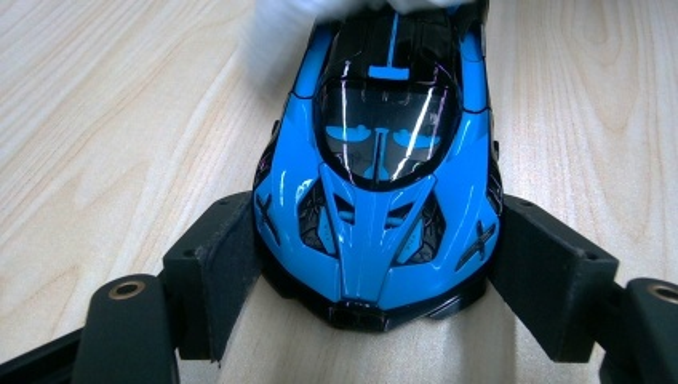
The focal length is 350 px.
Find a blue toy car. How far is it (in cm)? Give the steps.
Position in the image: (378, 194)
Endpoints: (254, 179), (496, 160)
Size in the image = √((496 - 254)² + (179 - 160)²) = 243 px
Real size ≈ 6.1 cm
Depth = focal length × real size / size in the image = 350 × 6.1 / 243 = 8.8 cm
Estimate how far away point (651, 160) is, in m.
0.120
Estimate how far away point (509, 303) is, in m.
0.081
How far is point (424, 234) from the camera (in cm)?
8.1
